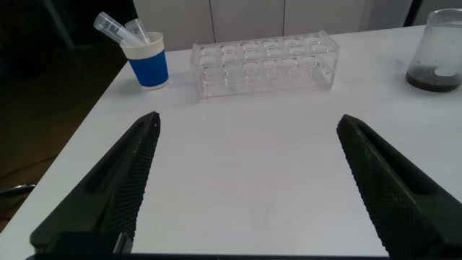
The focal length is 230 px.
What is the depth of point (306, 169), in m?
0.281
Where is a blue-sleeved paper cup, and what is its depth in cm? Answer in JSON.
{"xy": [145, 56], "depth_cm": 41.5}
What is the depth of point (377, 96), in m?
0.379
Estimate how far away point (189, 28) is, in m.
1.240
